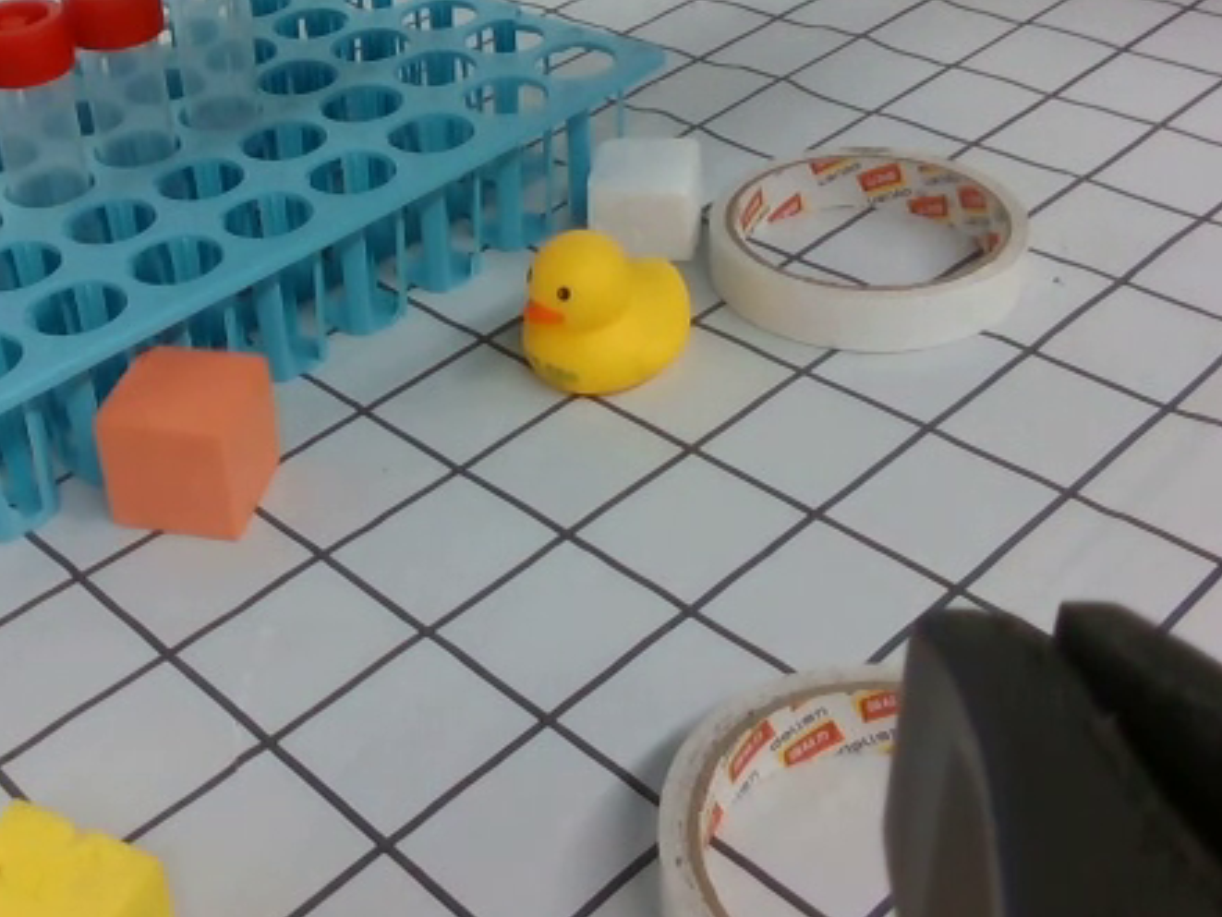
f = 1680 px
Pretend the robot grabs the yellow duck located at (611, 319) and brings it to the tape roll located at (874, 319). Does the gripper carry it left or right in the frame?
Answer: Right
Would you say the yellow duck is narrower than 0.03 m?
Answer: No
